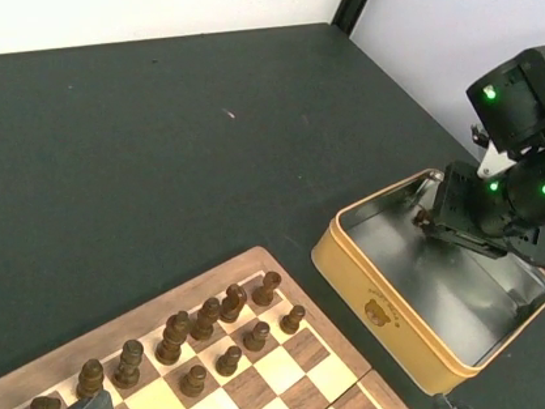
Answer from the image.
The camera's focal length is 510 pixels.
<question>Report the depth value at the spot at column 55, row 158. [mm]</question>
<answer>Approximately 478 millimetres</answer>
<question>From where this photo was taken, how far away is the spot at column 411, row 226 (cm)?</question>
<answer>Approximately 57.4 centimetres</answer>
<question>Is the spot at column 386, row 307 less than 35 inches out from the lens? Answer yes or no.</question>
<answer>Yes</answer>
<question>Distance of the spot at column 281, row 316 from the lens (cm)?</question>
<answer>Approximately 41.1 centimetres</answer>
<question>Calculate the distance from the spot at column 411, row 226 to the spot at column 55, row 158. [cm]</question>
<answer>Approximately 37.5 centimetres</answer>
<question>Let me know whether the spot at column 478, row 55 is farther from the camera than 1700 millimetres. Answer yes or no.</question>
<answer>No</answer>
